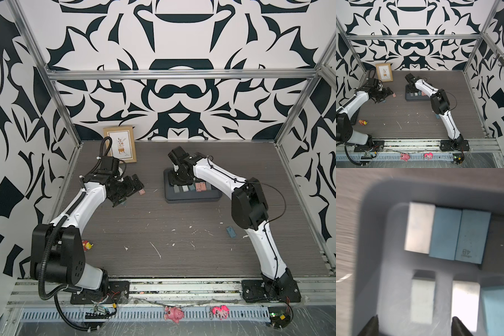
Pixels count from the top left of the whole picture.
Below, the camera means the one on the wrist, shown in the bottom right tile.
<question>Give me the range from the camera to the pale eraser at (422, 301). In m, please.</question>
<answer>0.132 meters</answer>
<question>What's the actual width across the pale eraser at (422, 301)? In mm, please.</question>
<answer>25 millimeters</answer>
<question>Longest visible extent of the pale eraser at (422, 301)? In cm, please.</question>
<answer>4.6 centimeters</answer>
